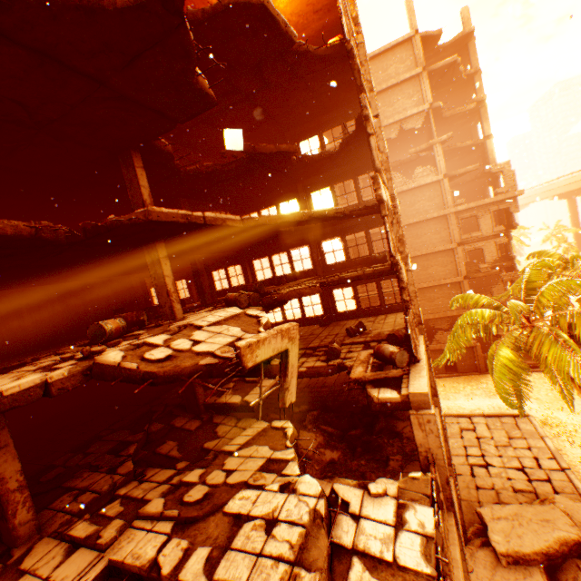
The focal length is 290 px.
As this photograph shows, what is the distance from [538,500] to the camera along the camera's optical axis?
42.5ft

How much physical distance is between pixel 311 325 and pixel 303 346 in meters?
4.46

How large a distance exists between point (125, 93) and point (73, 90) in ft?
3.35

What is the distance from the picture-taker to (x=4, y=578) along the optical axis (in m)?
4.81

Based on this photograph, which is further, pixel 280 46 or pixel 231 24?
pixel 280 46

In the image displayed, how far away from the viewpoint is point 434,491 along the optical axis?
6.36 metres

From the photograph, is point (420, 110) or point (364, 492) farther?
point (420, 110)

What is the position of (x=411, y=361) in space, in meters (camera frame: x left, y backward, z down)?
(-3.81, -9.13, 2.24)

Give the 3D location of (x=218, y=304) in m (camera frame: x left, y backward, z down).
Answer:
(3.15, -12.70, 0.61)

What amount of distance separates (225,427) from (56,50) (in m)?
9.76

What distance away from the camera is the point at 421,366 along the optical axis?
8641 mm

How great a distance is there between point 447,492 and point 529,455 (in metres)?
13.8

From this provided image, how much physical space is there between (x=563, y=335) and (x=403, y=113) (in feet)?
75.9

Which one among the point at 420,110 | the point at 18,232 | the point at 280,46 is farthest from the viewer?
the point at 420,110

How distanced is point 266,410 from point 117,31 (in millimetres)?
14706

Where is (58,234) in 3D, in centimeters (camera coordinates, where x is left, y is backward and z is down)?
(526, -659, -127)

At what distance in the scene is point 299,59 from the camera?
35.1 feet

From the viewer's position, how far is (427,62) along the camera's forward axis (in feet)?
96.0

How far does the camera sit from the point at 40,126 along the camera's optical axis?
24.1 ft

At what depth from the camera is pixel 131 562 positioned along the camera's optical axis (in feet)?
14.8

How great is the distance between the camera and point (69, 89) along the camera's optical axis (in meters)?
6.29

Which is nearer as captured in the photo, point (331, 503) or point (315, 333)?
point (331, 503)

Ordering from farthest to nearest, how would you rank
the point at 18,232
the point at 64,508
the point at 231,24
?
1. the point at 231,24
2. the point at 64,508
3. the point at 18,232
